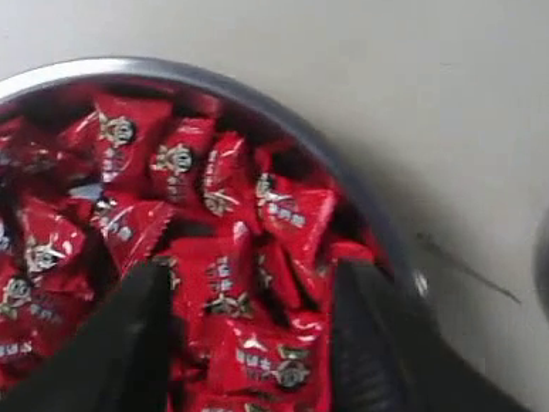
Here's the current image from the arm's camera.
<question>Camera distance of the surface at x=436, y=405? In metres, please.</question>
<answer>About 0.078 metres.</answer>
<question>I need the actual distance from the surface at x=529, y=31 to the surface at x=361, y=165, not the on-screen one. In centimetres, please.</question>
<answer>Estimated: 8.1 centimetres.</answer>
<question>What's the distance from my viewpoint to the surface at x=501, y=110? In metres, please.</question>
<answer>Depth: 0.264 metres.</answer>
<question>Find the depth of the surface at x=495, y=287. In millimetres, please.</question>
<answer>Somewhere near 266 millimetres.</answer>
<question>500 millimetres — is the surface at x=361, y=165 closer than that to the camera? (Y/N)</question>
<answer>Y</answer>
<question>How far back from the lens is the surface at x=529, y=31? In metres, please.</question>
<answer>The camera is 0.261 metres from the surface at x=529, y=31.</answer>
